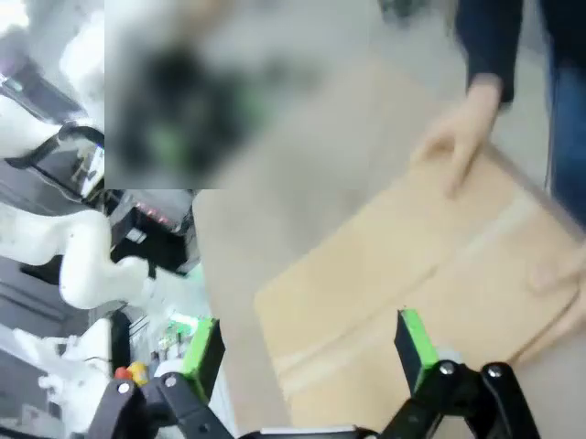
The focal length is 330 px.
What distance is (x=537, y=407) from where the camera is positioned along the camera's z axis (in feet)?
0.824

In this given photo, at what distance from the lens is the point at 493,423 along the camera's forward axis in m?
0.072

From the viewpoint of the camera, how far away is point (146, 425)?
0.088m

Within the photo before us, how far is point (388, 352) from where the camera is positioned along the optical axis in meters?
0.326

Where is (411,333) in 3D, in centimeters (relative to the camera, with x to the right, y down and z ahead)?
(4.8, 4.0, 11.9)

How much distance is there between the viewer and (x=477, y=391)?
0.281 ft

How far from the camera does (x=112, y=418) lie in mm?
77

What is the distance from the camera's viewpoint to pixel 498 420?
2.78 inches

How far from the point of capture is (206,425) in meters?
0.080

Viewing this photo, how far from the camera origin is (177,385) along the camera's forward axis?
0.306ft
